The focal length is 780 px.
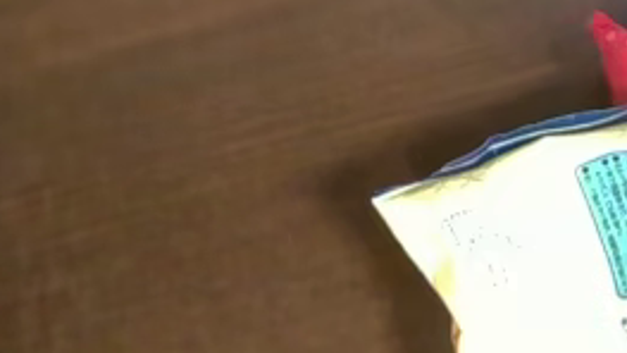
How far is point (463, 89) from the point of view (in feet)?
1.33

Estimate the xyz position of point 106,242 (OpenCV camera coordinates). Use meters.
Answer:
(-0.109, 0.034, 0.405)

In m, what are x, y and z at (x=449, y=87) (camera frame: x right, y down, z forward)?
(0.071, -0.047, 0.408)

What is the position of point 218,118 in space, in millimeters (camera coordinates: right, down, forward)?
(-52, -32, 421)

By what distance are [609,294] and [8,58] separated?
35.0 centimetres

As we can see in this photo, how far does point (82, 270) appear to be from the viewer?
15.81 inches

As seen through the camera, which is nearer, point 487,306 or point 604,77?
point 487,306

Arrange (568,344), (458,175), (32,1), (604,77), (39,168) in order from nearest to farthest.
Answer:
(568,344) < (458,175) < (604,77) < (39,168) < (32,1)

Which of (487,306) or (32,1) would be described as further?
(32,1)

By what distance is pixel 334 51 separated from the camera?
425 mm

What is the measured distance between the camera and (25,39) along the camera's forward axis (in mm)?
455

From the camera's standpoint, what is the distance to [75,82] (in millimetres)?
441

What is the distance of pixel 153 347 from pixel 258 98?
0.14 metres

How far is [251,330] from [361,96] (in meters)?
0.13

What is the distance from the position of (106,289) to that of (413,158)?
171mm

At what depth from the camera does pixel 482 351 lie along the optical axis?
330mm

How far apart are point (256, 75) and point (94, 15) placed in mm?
110

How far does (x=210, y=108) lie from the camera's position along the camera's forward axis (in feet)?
1.39

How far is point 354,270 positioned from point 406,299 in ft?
0.10

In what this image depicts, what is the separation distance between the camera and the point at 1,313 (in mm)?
400

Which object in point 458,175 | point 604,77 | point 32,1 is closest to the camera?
point 458,175

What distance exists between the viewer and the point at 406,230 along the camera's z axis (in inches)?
13.54
